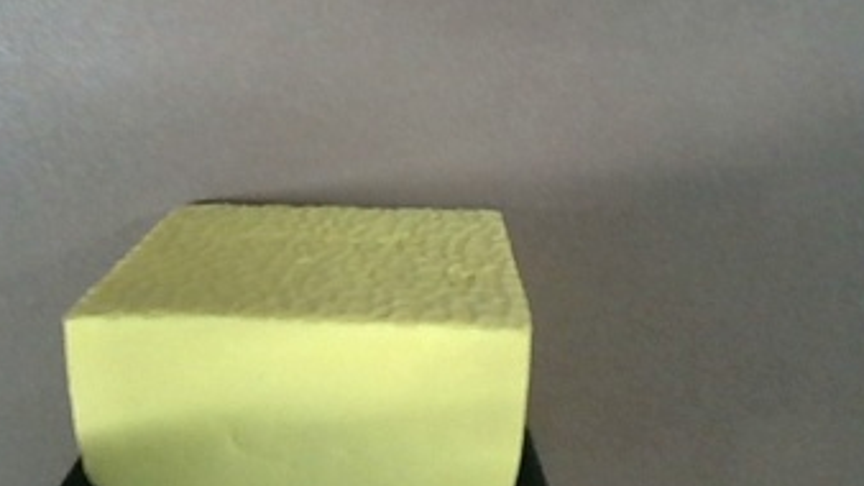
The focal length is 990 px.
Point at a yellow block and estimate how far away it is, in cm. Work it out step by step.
Position in the image: (297, 379)
Edges: (85, 468), (515, 468)
Apparent size = 515 - 85 = 430 px
True size ≈ 5.7 cm
Depth = focal length * true size / apparent size = 990 * 5.7 / 430 = 13.1 cm
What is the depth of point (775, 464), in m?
0.19
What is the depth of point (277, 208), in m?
0.18
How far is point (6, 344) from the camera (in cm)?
19.1
